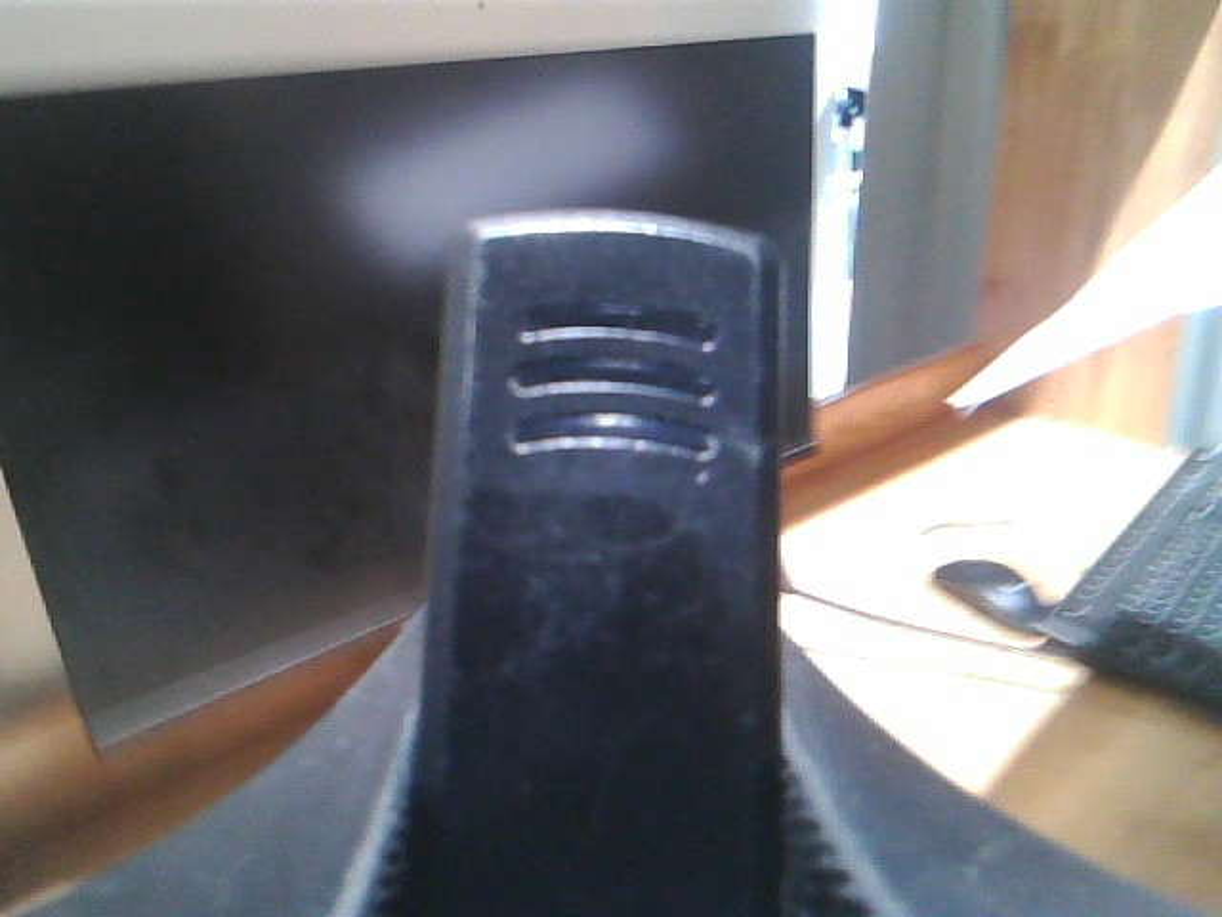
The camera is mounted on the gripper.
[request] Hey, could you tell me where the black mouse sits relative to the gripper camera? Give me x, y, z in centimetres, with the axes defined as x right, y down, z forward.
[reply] (32.9, 13.2, 77.2)
